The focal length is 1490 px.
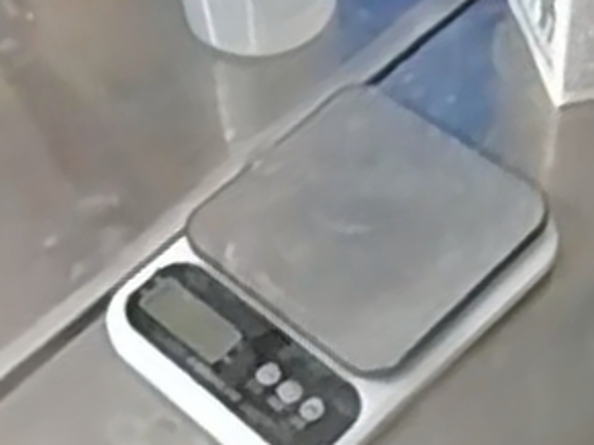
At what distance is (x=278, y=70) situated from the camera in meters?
0.846

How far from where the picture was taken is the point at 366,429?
0.688 meters

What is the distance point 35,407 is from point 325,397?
0.143 metres

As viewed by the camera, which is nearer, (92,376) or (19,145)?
(92,376)

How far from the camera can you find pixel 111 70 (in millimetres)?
854

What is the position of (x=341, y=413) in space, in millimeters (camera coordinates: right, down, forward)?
(21, 88, 687)

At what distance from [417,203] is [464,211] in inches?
0.95

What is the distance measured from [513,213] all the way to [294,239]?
0.108 m

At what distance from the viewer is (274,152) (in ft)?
2.542

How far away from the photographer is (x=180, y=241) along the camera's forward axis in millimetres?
752

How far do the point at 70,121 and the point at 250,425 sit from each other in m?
0.234

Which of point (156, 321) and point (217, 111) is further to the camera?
point (217, 111)

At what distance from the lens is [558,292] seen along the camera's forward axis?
754mm

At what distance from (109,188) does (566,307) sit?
0.819ft

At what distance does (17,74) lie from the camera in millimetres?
864

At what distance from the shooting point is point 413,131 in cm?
76.8

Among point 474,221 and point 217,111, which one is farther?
point 217,111

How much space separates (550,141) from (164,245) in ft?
0.726

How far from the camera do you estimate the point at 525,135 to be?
81.7 cm

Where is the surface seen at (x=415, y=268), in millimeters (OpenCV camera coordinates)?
(57, 22, 715)

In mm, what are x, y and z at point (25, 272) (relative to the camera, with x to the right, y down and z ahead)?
(-141, 26, 771)
